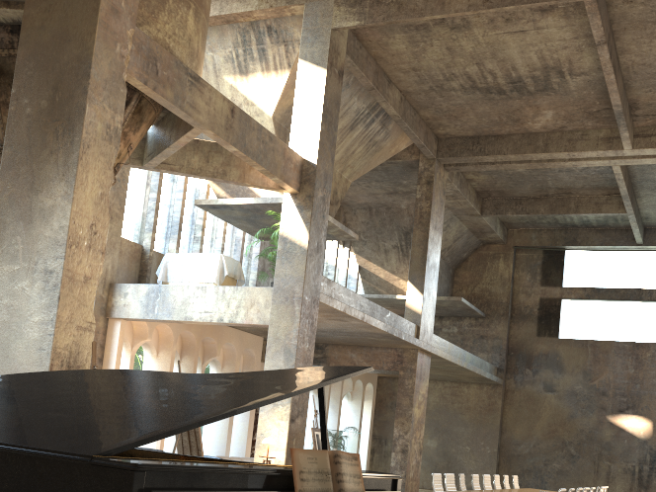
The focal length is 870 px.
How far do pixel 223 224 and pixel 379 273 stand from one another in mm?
9212

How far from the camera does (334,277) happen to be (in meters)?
27.8

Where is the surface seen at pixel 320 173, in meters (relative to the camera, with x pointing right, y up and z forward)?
(-0.14, 1.30, 15.96)

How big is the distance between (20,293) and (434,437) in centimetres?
2343

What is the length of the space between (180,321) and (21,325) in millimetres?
7956

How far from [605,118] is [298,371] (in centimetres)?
1949

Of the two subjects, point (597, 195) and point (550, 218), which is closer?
point (597, 195)

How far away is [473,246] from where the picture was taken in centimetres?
3108

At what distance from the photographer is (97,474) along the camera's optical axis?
1633 millimetres

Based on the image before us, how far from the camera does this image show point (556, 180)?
2547 centimetres

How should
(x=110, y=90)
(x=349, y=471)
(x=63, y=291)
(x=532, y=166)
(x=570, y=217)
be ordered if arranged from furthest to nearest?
1. (x=570, y=217)
2. (x=532, y=166)
3. (x=110, y=90)
4. (x=63, y=291)
5. (x=349, y=471)

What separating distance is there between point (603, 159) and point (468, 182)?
5114 mm

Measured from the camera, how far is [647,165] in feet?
77.4

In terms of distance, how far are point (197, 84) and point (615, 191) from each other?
54.8ft

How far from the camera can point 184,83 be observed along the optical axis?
40.7ft

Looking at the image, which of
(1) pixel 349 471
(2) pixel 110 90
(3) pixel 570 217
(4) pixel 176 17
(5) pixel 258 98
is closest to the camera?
(1) pixel 349 471

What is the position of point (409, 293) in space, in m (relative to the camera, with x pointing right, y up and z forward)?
(2.07, -1.24, 22.31)

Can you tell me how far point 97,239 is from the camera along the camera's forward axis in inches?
365

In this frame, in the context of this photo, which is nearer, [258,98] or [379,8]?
[379,8]

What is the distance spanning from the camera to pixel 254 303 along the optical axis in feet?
52.9

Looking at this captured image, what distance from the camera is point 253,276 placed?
23.1 m

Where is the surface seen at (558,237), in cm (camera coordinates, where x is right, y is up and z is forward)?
(789, 24, 3046)

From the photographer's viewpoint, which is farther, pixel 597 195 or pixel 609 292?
pixel 609 292
